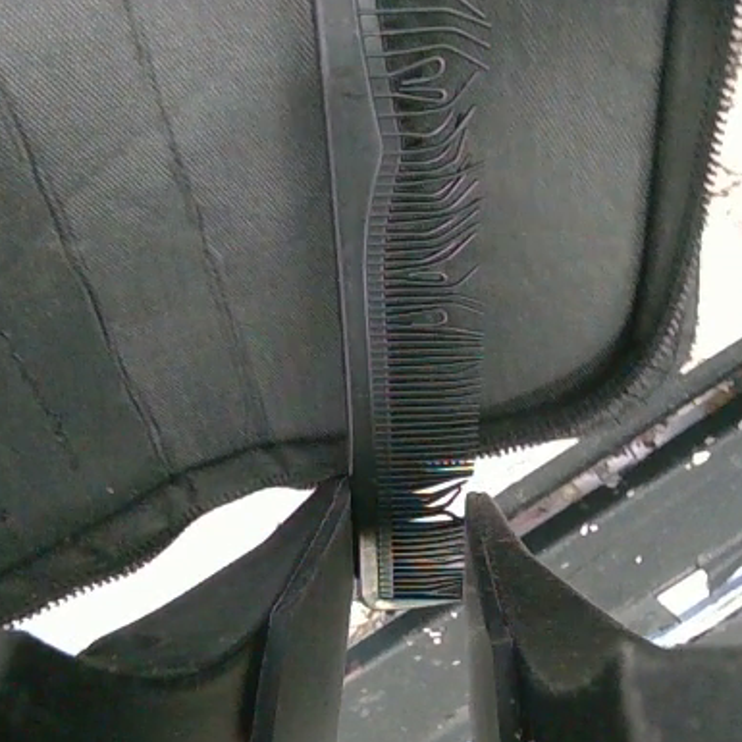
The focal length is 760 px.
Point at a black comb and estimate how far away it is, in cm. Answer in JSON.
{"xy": [401, 20], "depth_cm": 11.2}
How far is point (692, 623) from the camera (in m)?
0.244
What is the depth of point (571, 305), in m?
0.149
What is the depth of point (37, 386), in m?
0.131
